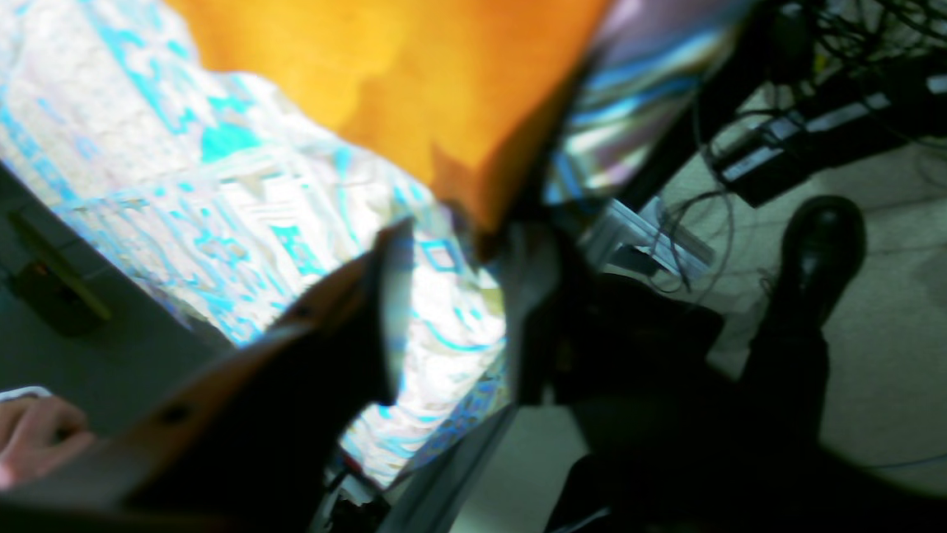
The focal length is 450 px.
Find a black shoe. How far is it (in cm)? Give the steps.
Position in the image: (823, 241)
Endpoints: (806, 328), (835, 197)
Span in pixels = sqrt((835 - 806)^2 + (328 - 197)^2) = 134 px
Physical span ≈ 21.9 cm
Depth = focal length * physical span / span in pixels = 450 * 21.9 / 134 = 73.5 cm
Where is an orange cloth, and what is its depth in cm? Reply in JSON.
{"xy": [424, 59], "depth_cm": 9.9}
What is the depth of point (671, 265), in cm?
90.4
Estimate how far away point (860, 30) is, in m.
0.594
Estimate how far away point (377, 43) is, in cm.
10.4
